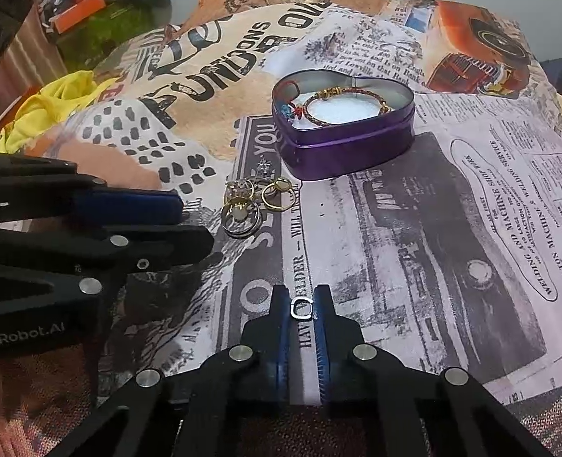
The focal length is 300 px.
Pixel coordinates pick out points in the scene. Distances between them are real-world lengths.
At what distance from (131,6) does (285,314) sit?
5.914ft

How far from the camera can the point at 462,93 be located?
0.22 meters

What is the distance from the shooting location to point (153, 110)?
0.667ft

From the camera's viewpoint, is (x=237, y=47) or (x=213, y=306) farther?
(x=237, y=47)

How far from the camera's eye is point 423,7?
0.49 meters

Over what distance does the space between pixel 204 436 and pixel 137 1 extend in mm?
1854

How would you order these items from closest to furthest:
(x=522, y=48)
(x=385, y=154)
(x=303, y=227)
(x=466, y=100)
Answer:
(x=303, y=227)
(x=385, y=154)
(x=466, y=100)
(x=522, y=48)

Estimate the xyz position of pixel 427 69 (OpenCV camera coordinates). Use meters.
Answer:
(0.145, -0.159, 0.240)

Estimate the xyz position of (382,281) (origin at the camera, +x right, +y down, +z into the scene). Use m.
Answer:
(0.043, 0.023, 0.121)

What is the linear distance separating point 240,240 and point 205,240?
0.02 metres

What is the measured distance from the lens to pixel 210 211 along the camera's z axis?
0.16 meters

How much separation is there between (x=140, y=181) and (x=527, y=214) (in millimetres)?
233

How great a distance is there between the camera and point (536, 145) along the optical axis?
168 mm

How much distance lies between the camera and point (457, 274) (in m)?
0.12

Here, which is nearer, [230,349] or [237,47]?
[230,349]

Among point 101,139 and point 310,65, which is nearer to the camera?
point 101,139

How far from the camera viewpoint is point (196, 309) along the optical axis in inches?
4.86

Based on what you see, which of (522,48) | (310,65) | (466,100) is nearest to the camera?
(466,100)

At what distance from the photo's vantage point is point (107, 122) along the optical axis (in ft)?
0.62

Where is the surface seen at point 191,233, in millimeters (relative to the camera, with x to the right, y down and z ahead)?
(-39, 2, 125)

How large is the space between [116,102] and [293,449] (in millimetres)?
251

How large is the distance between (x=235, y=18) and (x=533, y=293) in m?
0.41

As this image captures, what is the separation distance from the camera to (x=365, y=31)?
26.6 centimetres
